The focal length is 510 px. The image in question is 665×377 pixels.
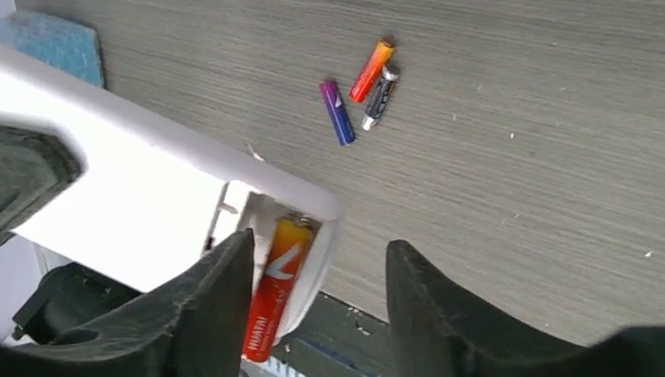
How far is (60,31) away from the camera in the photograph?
0.440 metres

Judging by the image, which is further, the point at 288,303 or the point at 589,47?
the point at 589,47

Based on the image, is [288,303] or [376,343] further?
[376,343]

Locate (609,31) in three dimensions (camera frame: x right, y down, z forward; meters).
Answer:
(0.132, -0.075, 0.244)

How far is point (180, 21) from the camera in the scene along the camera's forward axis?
1.288 ft

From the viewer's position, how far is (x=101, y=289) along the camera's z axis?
1.324 ft

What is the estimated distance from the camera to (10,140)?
0.439 feet

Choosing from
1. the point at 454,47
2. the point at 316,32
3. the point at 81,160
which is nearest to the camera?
the point at 81,160

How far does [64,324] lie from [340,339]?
219 millimetres

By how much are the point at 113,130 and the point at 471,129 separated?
216 mm

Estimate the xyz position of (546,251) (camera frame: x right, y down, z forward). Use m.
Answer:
(0.127, 0.037, 0.302)

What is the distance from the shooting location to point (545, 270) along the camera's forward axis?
30.7cm

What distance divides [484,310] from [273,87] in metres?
0.299

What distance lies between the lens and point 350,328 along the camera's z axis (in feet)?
1.370

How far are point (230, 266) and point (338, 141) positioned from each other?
243 mm

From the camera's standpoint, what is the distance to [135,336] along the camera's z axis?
0.076 meters

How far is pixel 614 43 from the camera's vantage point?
24.4 centimetres

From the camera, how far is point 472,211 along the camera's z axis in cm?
31.9

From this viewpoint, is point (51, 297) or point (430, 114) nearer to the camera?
point (430, 114)

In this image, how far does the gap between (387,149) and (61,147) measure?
8.90 inches

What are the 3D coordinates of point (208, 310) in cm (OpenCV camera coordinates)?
(-2.4, 2.3, 9.8)

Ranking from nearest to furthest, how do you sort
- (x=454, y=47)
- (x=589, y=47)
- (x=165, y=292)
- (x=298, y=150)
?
(x=165, y=292) < (x=589, y=47) < (x=454, y=47) < (x=298, y=150)

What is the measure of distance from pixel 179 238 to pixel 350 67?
0.692 feet
